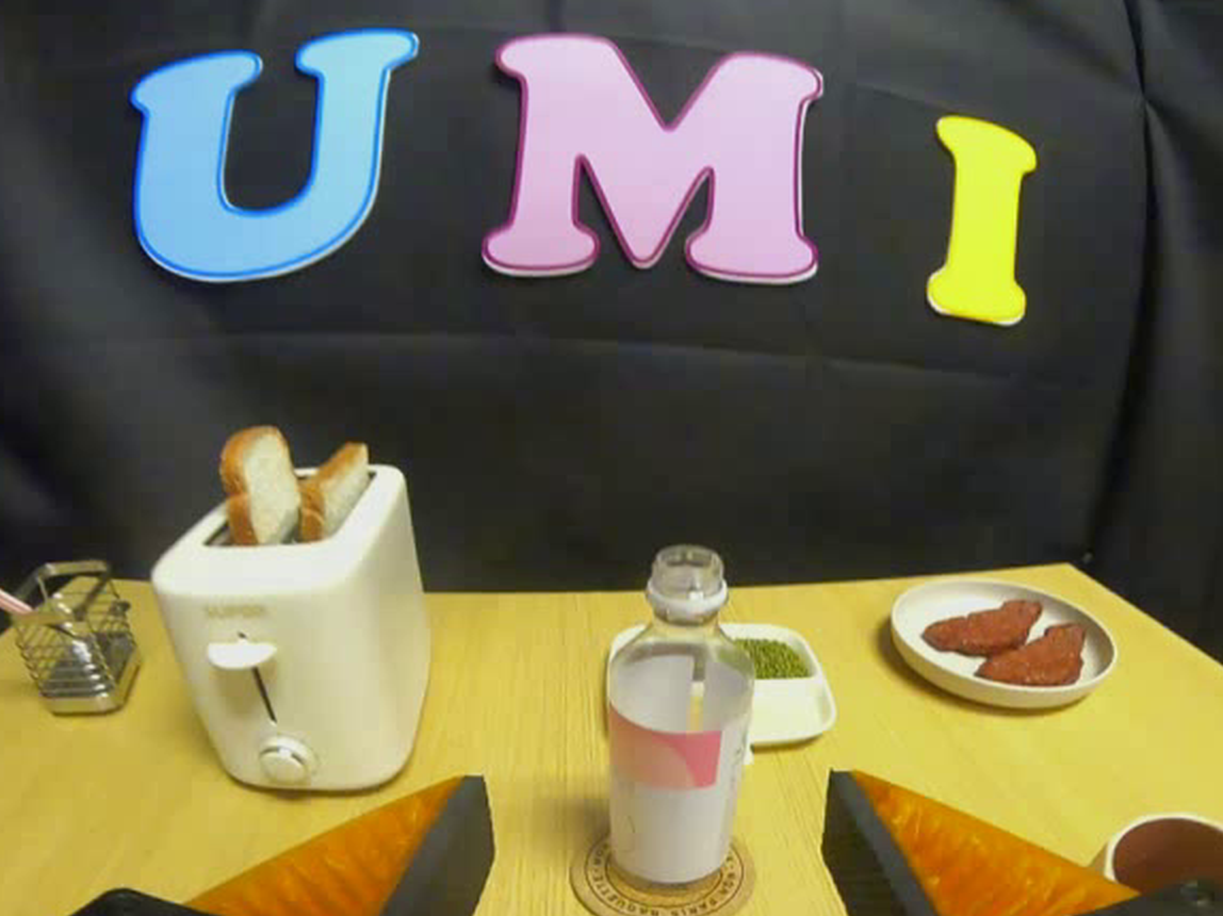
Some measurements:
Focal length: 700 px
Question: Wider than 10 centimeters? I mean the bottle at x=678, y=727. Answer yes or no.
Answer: no

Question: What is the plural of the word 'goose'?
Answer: Geese

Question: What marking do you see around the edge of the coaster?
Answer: There is a ring of dark printed lettering around its edge.

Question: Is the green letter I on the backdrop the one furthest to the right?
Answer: The letter I is the one furthest to the right, but it's yellow rather than green.

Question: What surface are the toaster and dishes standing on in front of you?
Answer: A light wooden table

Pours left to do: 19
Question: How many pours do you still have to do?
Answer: You gave me 19 pours left to do, so that is how many remain.

